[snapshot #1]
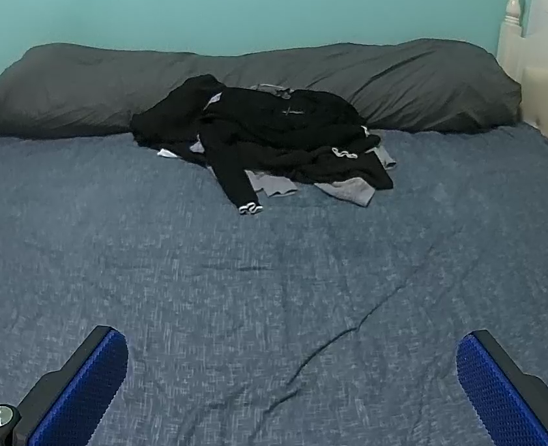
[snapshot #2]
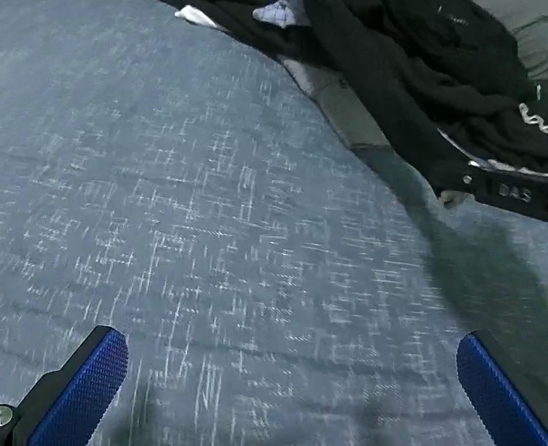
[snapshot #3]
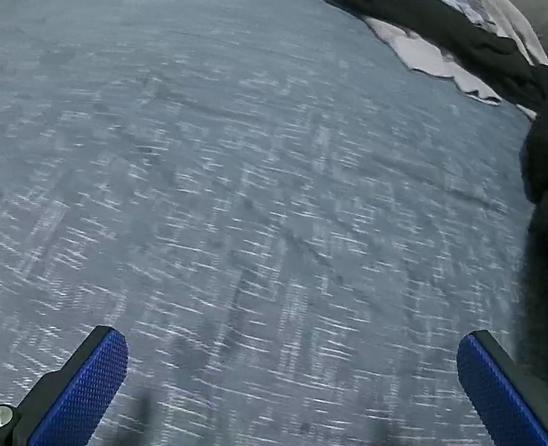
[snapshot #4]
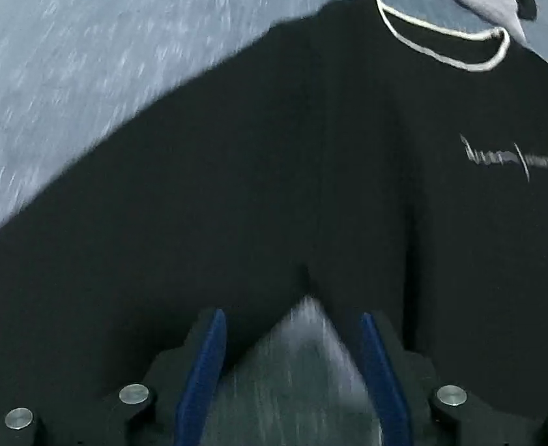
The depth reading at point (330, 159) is 227 mm.
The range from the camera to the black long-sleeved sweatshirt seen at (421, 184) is 237 mm.
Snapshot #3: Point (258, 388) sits 172 mm from the camera.
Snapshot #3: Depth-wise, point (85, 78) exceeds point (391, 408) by 112 mm.
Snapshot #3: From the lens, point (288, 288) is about 208 mm away.
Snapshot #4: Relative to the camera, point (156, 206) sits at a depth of 190 mm.
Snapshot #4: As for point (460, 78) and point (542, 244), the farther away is point (460, 78).
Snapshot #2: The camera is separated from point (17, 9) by 378 mm.
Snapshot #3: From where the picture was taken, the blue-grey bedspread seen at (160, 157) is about 247 mm away.
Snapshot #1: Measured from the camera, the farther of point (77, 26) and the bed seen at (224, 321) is point (77, 26).
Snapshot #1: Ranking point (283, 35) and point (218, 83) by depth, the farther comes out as point (283, 35).
